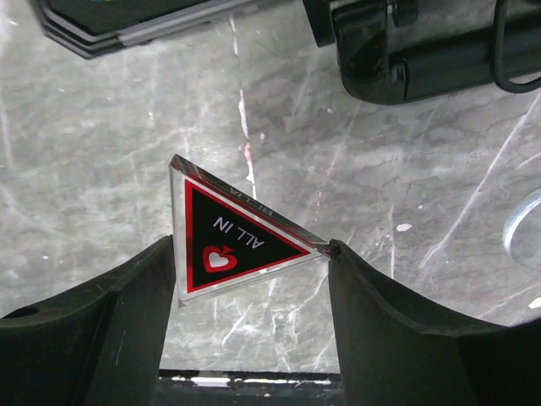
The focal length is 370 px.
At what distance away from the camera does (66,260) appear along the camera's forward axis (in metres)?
0.247

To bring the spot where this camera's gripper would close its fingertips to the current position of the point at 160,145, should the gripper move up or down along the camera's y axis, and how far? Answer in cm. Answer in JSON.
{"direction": "up", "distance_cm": 4.9}

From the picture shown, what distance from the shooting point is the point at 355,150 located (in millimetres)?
191

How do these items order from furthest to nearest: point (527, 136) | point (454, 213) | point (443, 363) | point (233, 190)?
1. point (454, 213)
2. point (527, 136)
3. point (233, 190)
4. point (443, 363)

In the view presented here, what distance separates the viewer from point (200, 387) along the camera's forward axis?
30.6 centimetres

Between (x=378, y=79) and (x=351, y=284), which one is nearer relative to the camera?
(x=351, y=284)

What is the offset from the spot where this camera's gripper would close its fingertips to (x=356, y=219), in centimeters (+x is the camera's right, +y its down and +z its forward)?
(5.7, -0.8, 6.3)

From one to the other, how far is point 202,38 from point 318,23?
0.069 meters

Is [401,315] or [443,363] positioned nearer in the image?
[443,363]

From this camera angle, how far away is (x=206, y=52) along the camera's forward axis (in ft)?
0.565

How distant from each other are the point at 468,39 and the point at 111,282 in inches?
6.04

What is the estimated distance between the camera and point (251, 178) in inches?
8.04

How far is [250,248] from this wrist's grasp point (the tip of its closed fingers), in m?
0.012

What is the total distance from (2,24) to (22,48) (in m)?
0.013

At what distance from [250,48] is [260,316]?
176 millimetres

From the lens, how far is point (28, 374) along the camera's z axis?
5.6cm

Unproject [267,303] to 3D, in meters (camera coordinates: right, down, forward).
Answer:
(-0.002, 0.069, 0.251)

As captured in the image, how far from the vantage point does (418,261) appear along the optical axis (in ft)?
0.734

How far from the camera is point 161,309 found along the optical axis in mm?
123

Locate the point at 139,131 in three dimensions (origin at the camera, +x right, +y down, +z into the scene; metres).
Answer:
(-0.070, -0.038, 0.195)

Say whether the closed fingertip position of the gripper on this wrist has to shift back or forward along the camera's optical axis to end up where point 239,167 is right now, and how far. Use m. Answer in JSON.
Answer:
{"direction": "forward", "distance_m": 0.052}

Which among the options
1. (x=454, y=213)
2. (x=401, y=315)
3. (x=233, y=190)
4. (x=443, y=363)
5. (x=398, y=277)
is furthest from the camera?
(x=398, y=277)

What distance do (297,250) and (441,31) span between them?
112mm

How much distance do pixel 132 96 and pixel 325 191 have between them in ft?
0.372

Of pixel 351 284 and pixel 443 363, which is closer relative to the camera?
pixel 443 363

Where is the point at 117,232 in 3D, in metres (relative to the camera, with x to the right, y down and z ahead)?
(-0.097, 0.018, 0.231)

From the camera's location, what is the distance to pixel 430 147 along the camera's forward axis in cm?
18.7
